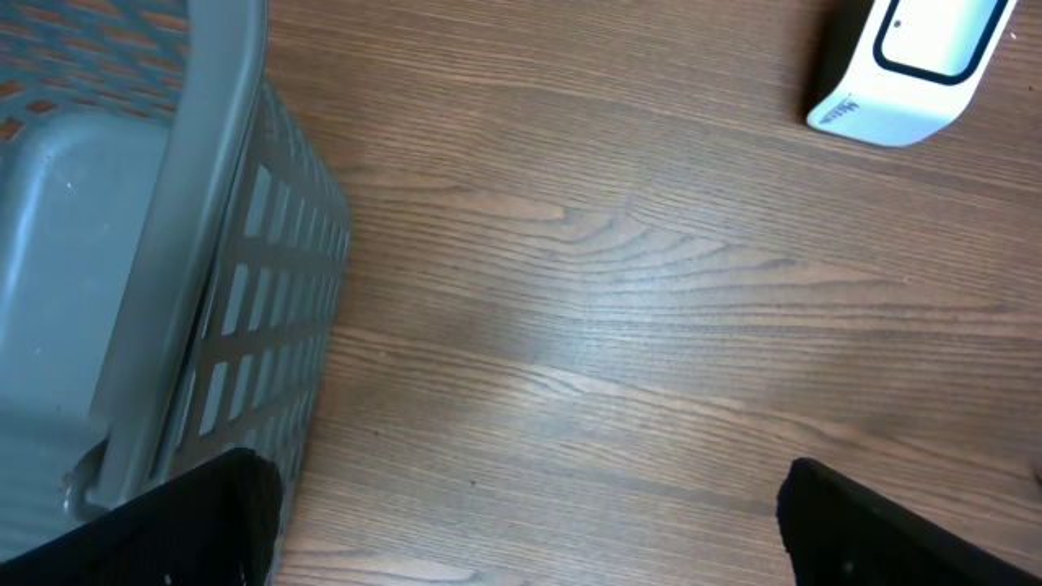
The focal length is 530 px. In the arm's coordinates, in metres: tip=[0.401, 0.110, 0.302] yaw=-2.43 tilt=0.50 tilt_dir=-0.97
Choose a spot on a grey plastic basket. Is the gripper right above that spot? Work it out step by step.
Grey plastic basket: pixel (175, 205)
Where the gripper would land: (497, 356)
Error right in the image ≈ -0.075 m
Error up in the image ≈ 0.054 m
Image right, in the arm's axes = (cos(yaw), sin(yaw)) = (cos(-2.43), sin(-2.43)) = (-0.757, -0.653)
Image up, in the arm's axes = (-sin(yaw), cos(yaw)) = (0.653, -0.757)
Move = error right × image right + error up × image up = -0.075 × (-0.757, -0.653) + 0.054 × (0.653, -0.757) = (0.092, 0.008) m
Goal = tip + move = (0.401, 0.110) + (0.092, 0.008) = (0.493, 0.118) m
Length of the move = √(0.092² + 0.008²) = 0.092 m
Lined up (within 0.02 m)? 0.092 ≥ 0.02, so no
